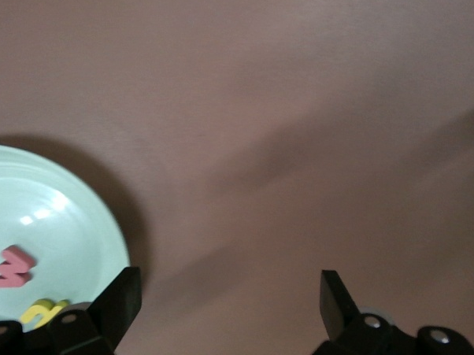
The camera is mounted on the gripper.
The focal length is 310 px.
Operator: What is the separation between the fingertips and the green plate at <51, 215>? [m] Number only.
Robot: 0.179
